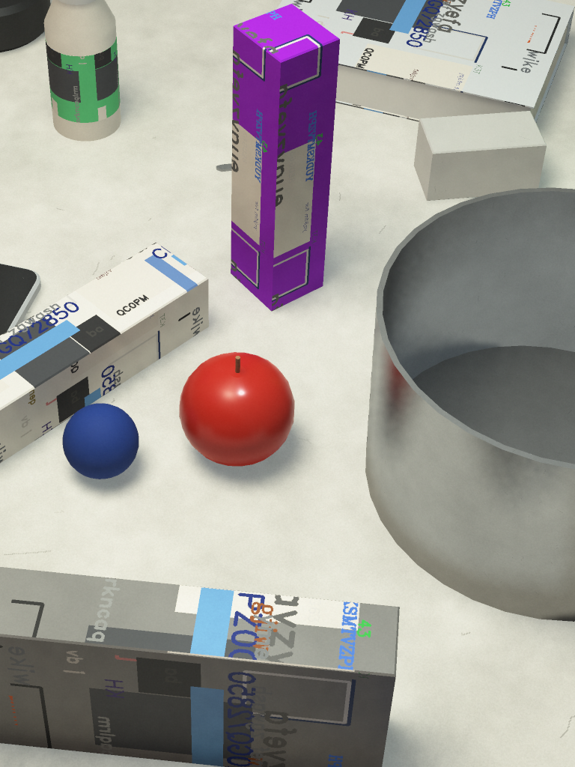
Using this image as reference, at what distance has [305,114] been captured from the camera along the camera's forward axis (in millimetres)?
797

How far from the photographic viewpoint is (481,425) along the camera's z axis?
82.1 centimetres

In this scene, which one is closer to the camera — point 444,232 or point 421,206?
point 444,232

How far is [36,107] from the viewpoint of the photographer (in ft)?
3.346

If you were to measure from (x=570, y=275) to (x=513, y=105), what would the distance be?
0.676 feet

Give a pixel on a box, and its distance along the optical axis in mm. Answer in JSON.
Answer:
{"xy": [478, 154], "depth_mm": 942}

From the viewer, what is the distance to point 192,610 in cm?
62.7

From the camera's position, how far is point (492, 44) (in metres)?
1.036

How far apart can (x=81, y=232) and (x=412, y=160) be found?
227 millimetres

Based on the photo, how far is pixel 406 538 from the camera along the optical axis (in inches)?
29.66

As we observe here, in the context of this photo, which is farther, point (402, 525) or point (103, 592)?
point (402, 525)

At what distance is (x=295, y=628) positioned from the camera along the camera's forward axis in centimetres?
62.2

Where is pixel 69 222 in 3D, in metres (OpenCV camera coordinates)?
(-0.137, -0.101, 0.936)

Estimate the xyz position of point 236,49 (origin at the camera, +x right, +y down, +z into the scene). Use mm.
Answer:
(-27, -177, 790)

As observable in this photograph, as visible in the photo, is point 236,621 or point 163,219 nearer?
point 236,621

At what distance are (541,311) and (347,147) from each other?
21.9 centimetres

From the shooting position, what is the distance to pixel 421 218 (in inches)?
37.43

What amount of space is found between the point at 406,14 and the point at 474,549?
1.590ft
